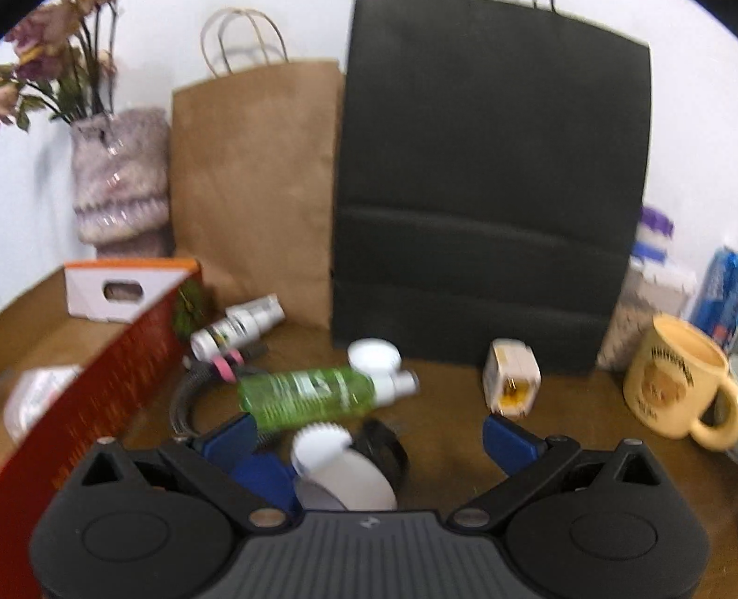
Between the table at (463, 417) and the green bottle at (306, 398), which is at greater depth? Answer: the table
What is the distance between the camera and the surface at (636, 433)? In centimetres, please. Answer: 22.1 centimetres
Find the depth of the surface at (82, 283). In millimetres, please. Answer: 324 millimetres
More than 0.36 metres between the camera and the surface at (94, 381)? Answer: nope
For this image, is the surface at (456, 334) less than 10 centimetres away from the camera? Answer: nope
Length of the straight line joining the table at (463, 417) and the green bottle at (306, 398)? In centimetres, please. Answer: 12.0 centimetres
